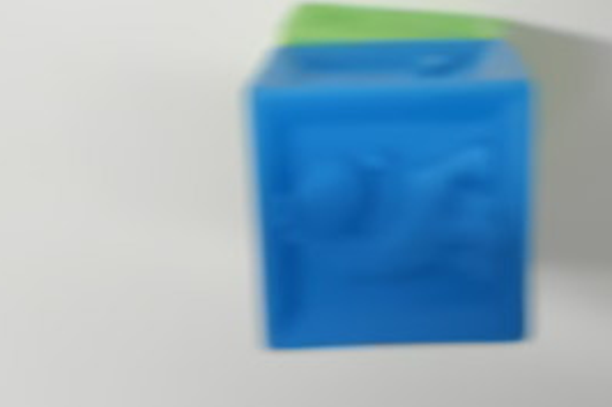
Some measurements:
The blue cube at (x=392, y=146) is approximately 5.1 centimetres in width.
The estimated depth of the blue cube at (x=392, y=146) from the camera is 21.9 centimetres.
